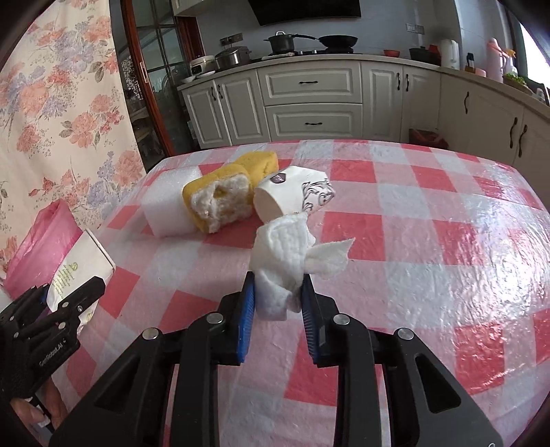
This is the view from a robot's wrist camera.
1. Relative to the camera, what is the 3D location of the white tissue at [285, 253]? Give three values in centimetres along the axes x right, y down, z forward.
(0.5, 1.4, 11.2)
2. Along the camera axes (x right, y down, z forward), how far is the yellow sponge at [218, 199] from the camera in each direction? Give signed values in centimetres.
(-5.3, -2.5, 18.9)
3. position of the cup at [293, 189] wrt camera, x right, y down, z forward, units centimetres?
(1.3, -2.9, 16.2)
